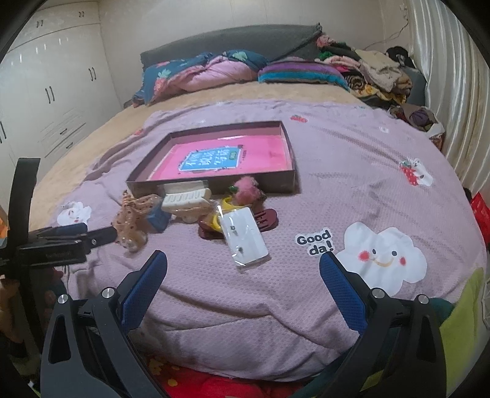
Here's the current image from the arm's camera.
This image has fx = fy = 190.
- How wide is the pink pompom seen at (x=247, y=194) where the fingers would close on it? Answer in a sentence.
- I'd put it at 35 mm.
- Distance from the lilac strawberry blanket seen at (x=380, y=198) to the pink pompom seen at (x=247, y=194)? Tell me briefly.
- ~218 mm
